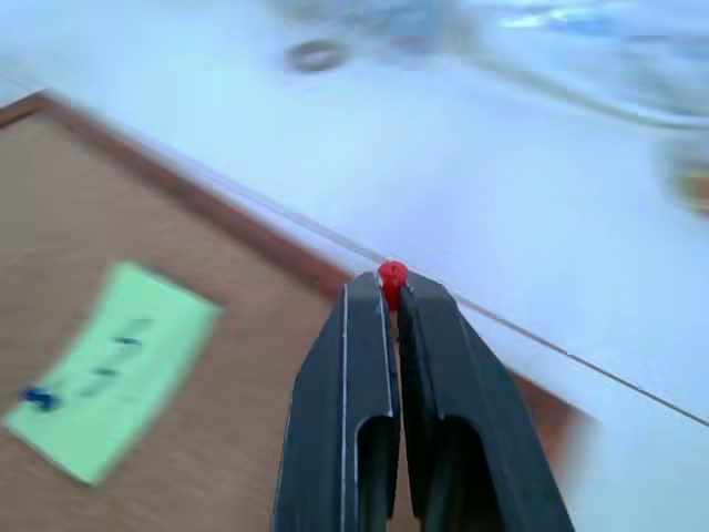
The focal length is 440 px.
In terms of distance from the camera, does pixel (115, 397) exceed pixel (460, 368)?
Yes
Pixel (234, 320) vs pixel (134, 474), which is nearer the lens? Reply in plain English.
That would be pixel (134, 474).
Depth-wise, which is further back, pixel (145, 337) or pixel (259, 225)? Reply in plain English.
Pixel (259, 225) is more distant.
Quick one: depth of pixel (617, 402)? Round it. Reply in plain English.
Roughly 18 cm.
How far is pixel (617, 402) located from pixel (460, 368)? Round it. Reply in plain English.
Around 15 cm.
